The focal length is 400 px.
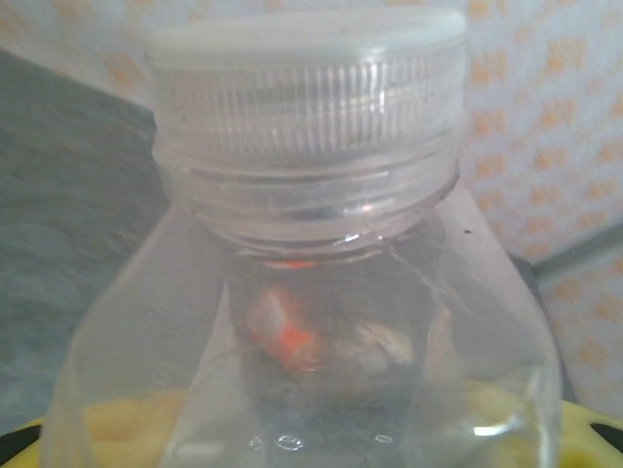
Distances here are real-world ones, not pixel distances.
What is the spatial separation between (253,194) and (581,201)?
0.72 m

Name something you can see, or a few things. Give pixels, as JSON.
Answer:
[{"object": "clear plastic bottle", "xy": [315, 325]}, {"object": "white cap", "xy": [304, 54]}]

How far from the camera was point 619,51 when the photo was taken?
1.641 feet

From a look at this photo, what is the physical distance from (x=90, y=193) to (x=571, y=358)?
0.91 m

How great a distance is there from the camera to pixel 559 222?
78.3 centimetres

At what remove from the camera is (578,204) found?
0.74 meters

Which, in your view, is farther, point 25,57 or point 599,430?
point 25,57

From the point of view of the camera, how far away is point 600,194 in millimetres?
714

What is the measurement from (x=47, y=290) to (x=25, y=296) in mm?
19

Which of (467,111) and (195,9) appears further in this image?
(467,111)

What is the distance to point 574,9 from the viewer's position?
0.46m

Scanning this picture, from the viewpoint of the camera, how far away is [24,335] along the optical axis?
36.2cm

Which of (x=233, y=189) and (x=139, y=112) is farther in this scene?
(x=139, y=112)

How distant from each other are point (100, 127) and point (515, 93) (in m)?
0.57

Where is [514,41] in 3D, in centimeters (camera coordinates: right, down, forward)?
(25.6, -24.2, 49.4)

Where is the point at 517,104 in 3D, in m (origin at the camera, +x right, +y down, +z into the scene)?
(0.298, -0.187, 0.567)

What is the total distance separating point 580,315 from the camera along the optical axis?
0.81 meters

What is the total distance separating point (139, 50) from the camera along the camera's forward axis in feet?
1.69
